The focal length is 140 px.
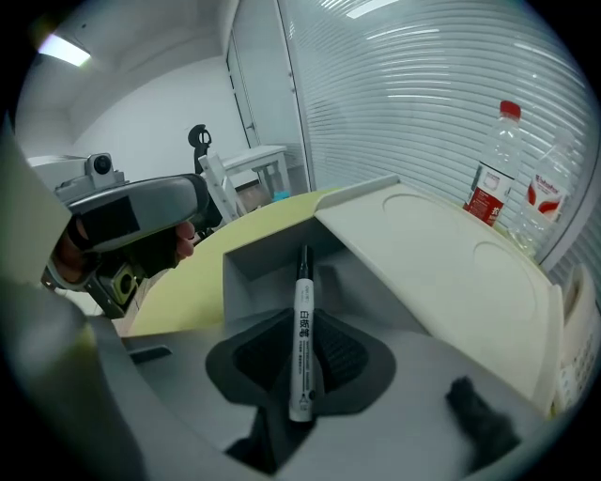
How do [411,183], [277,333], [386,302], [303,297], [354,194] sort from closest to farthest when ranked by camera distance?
[277,333] < [303,297] < [386,302] < [354,194] < [411,183]

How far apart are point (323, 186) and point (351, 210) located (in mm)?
850

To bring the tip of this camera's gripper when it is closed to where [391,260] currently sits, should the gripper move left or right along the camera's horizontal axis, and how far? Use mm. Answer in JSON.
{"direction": "right", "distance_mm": 70}

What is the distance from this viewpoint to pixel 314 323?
9.8 cm

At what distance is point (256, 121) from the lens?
130.9cm

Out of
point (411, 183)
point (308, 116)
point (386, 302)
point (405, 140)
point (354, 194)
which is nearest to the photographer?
point (386, 302)

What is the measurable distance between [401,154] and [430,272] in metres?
0.486

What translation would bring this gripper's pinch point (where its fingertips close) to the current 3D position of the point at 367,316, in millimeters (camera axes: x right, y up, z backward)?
(75, -25, -20)

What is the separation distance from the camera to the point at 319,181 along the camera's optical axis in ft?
3.041

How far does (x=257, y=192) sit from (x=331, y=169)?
203.7 centimetres

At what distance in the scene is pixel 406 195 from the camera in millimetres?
149

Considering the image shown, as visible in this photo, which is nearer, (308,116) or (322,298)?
(322,298)

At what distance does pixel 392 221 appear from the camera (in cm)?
12.0

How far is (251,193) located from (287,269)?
2.660m

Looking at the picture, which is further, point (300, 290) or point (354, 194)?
point (354, 194)

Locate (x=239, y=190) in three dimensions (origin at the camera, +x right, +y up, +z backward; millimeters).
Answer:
(-1252, 1019, -2682)

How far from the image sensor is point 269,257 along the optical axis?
0.166m

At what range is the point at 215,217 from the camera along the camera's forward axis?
1104 millimetres

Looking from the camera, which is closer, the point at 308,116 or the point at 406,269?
the point at 406,269

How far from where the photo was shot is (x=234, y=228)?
0.299 meters

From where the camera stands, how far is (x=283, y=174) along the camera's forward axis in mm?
1011

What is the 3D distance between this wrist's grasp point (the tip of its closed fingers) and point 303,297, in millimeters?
12

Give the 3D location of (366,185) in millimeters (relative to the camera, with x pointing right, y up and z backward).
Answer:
(81, 67, -160)

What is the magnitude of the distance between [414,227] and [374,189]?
0.077 m

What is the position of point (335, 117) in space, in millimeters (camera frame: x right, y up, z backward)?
(155, 547, -510)

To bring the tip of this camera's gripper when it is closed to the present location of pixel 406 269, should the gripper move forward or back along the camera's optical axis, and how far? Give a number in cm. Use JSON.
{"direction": "back", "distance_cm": 2.5}

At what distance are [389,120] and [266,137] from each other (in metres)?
1.365
